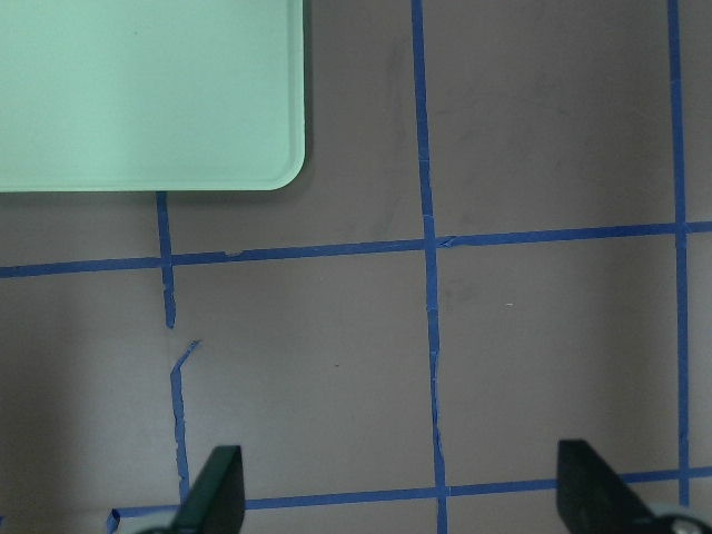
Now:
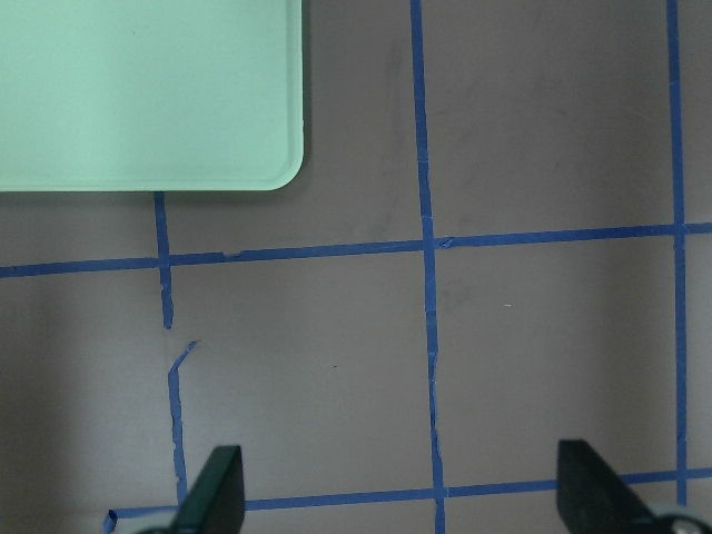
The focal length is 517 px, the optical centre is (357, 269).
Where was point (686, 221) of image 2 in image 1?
[688, 220]
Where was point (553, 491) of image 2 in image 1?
[553, 490]
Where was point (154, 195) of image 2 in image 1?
[156, 195]
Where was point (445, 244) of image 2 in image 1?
[447, 243]
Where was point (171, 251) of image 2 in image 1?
[174, 251]
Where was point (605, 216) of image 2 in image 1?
[606, 215]
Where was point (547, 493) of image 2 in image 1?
[548, 492]
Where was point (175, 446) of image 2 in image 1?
[177, 446]
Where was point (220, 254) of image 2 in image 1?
[222, 253]
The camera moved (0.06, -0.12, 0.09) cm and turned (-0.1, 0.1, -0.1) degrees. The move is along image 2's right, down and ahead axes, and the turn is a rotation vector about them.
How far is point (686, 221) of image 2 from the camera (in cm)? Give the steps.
In image 1: (688, 220)
Lens distortion: small
Without the rotation = (688, 220) rotated by (0.1, -0.1, 0.1) degrees = (687, 220)
Parallax in x = 687 - 686 = 1 px, too small to triangulate
Estimated depth ≈ 48.2 cm
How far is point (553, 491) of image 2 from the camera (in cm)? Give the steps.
In image 1: (553, 490)
Lens distortion: small
Without the rotation = (553, 490) rotated by (0.1, -0.1, 0.1) degrees = (551, 489)
Parallax in x = 551 - 553 = -2 px, too small to triangulate
Estimated depth ≈ 49.7 cm
